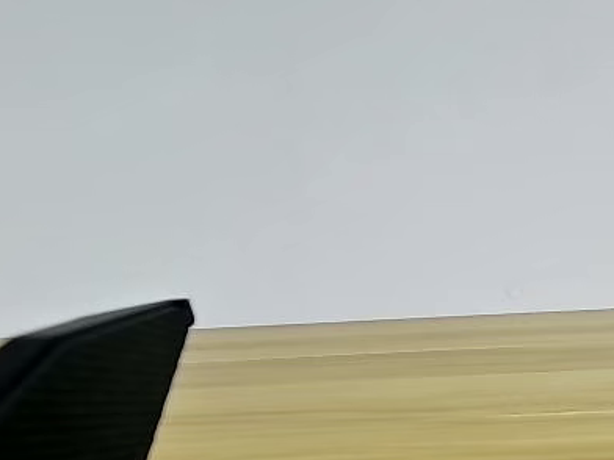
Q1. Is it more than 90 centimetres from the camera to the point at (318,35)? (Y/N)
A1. N

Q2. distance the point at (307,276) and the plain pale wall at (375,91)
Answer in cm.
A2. 27.2 centimetres

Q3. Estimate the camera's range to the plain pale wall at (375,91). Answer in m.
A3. 0.646 metres

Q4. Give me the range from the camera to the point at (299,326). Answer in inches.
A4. 29.0 inches

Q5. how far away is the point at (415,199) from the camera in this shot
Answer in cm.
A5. 65.3 centimetres

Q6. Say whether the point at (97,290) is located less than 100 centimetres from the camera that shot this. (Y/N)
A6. Y

